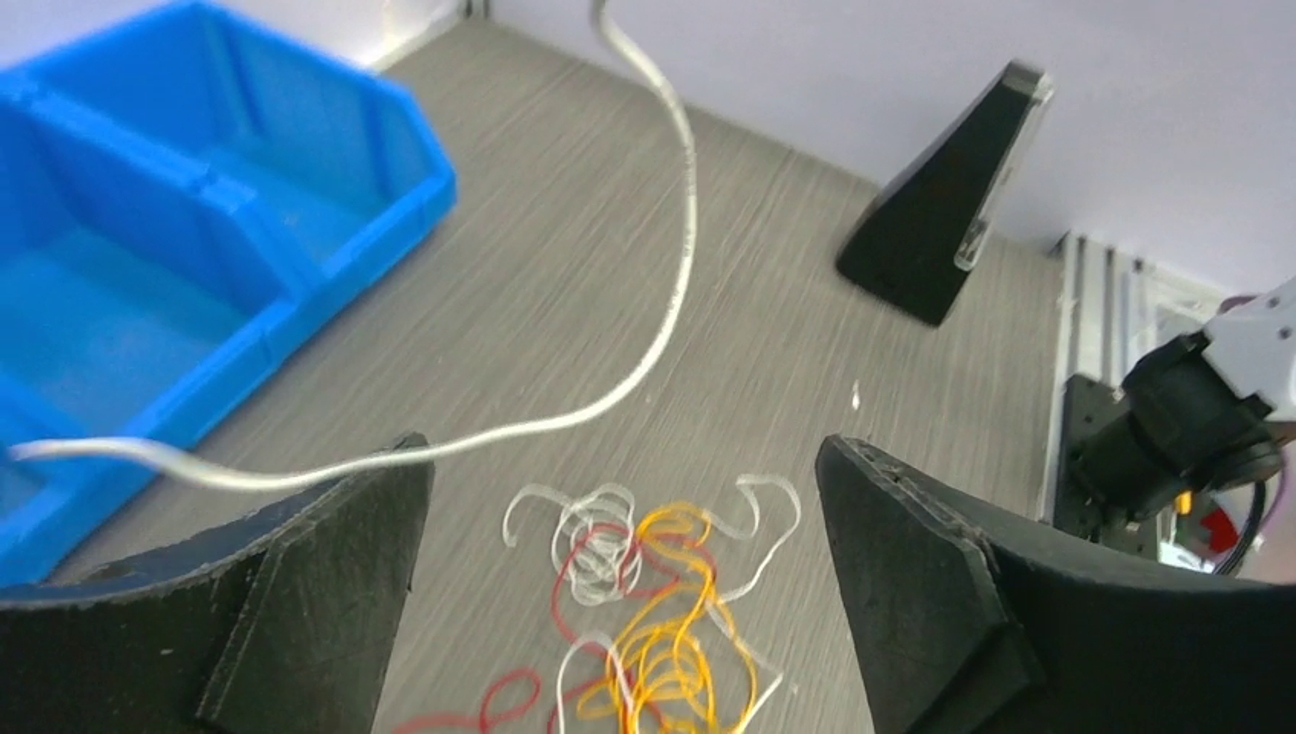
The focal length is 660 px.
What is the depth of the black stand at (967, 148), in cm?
49.4
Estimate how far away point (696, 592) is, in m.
0.407
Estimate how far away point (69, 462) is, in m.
0.328
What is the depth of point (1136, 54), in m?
0.561
